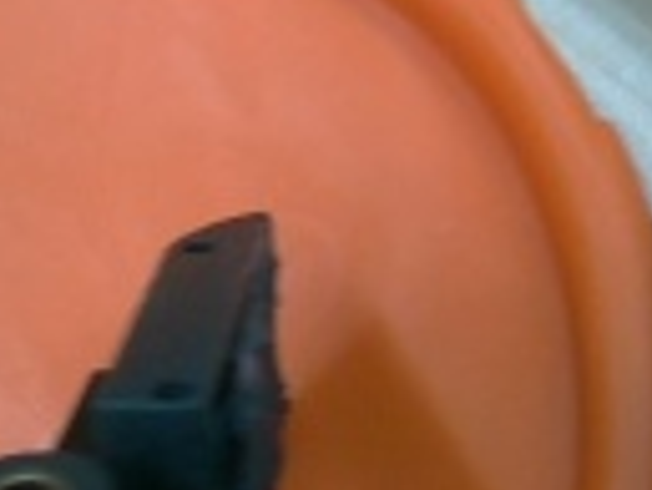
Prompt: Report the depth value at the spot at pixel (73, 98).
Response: The camera is 11.2 cm from the spot at pixel (73, 98).

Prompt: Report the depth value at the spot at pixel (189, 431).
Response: The camera is 6.8 cm from the spot at pixel (189, 431).

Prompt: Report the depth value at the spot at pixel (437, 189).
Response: The camera is 9.7 cm from the spot at pixel (437, 189).

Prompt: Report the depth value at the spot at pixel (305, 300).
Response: The camera is 9.7 cm from the spot at pixel (305, 300).

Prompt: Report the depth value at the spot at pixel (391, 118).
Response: The camera is 10.1 cm from the spot at pixel (391, 118).

